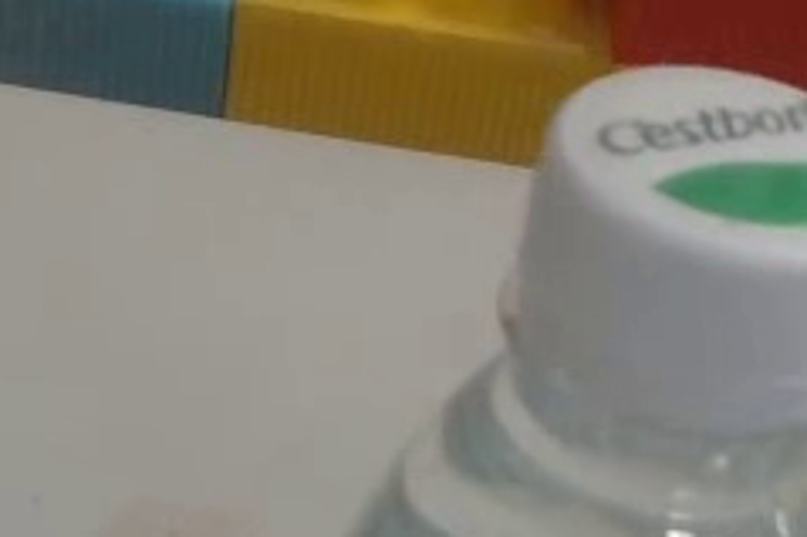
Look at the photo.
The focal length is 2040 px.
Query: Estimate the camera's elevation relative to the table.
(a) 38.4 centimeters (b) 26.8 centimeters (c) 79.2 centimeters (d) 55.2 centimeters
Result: b
